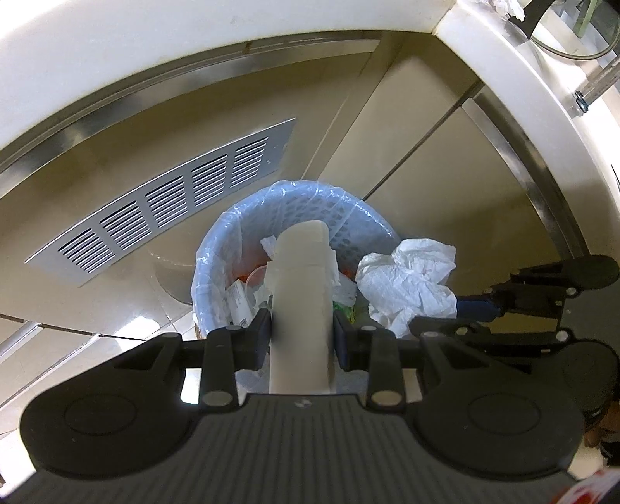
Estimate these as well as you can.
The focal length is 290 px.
(1) Need depth of point x=281, y=102 from the camera. In cm, please.
Solution: 18.8
(2) What is the distance between the camera and the flattened pale beige tube @ x=304, y=306 (cm)?
Solution: 13.7
(3) I'd like the distance from the camera to point x=284, y=378. In cm, please.
Solution: 12.1
